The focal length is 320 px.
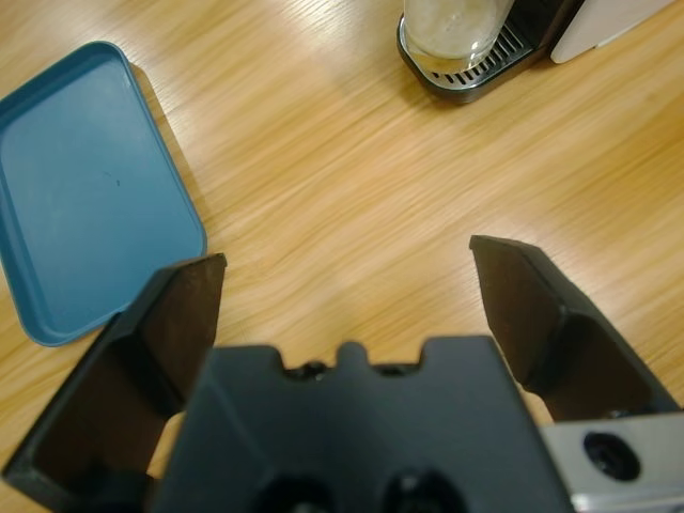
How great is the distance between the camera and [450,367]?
0.053m

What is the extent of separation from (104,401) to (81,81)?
1.157 ft

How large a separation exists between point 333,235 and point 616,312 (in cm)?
20.9

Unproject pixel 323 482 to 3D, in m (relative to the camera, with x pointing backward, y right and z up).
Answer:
(-0.040, -0.003, -0.026)

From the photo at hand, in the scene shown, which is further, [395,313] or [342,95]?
[342,95]

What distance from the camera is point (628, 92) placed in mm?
235

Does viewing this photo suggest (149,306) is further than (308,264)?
No

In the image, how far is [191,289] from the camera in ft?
0.318

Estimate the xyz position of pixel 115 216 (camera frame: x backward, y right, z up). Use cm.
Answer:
(-26.5, -19.5, 5.1)

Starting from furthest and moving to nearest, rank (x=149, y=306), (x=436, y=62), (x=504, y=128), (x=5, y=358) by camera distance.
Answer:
(x=5, y=358) → (x=504, y=128) → (x=436, y=62) → (x=149, y=306)

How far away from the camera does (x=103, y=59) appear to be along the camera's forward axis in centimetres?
27.8

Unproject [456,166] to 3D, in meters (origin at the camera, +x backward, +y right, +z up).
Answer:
(-0.243, 0.082, 0.085)

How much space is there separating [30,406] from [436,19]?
415mm

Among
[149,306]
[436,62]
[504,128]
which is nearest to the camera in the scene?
[149,306]

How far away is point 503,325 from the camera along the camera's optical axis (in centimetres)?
9.7

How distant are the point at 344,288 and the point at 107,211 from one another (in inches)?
8.32

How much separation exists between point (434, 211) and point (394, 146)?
60 millimetres

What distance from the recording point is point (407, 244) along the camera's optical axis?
24.1 cm

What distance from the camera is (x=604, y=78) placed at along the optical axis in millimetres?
238

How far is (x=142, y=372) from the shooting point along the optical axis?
75 mm

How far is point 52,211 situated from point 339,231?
0.826ft

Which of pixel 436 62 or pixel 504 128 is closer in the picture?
pixel 436 62

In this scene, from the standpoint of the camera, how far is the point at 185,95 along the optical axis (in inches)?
10.63
